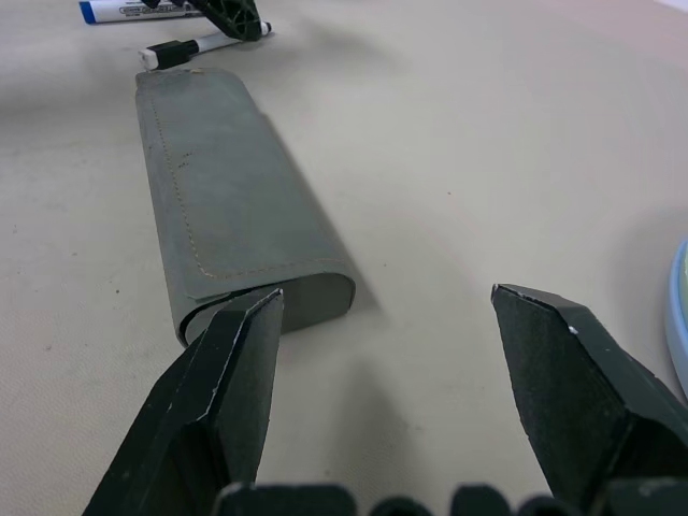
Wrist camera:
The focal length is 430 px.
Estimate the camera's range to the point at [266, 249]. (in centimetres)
Close to 14.5 centimetres.
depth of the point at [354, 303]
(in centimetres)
Estimated at 16.6 centimetres.
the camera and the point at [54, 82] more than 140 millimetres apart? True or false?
True.
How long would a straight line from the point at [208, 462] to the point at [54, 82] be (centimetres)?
Straight line: 29.5 centimetres.
